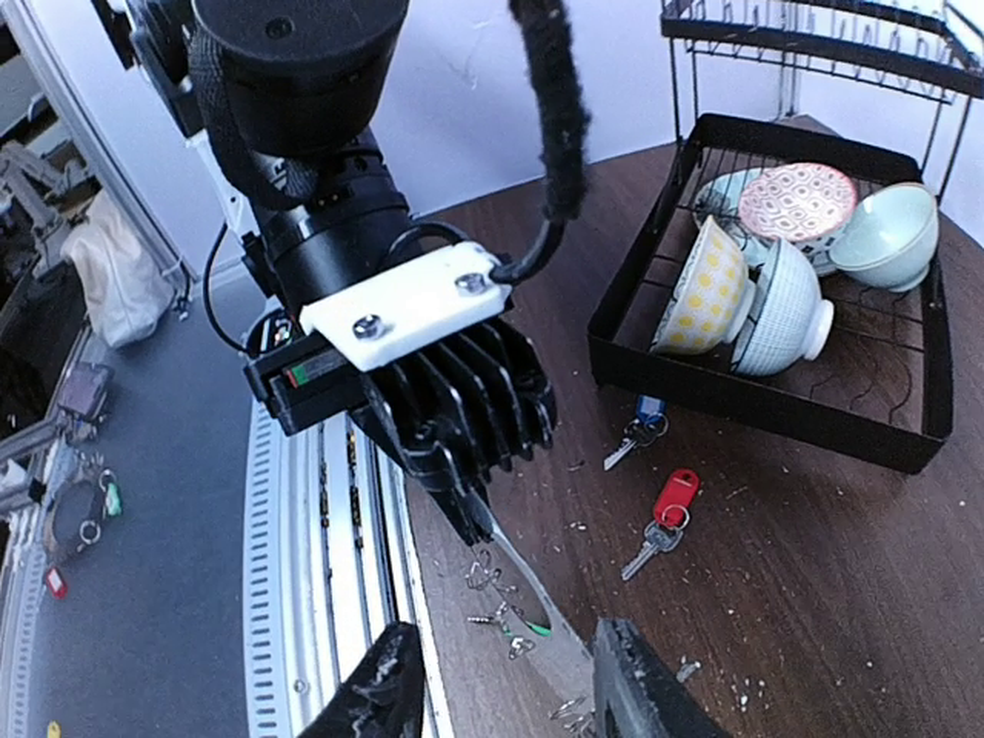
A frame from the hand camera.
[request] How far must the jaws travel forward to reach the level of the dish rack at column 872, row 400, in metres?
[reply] 0.250 metres
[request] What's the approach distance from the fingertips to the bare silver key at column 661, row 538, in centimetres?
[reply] 20.0 centimetres
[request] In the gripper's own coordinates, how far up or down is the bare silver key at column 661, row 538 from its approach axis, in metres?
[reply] down by 0.158 metres
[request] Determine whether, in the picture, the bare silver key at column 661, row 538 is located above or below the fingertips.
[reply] above
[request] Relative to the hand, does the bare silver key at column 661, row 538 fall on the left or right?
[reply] right
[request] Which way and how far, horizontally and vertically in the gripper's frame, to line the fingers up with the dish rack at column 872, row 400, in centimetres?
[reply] right by 30.4 centimetres; down by 8.0 centimetres
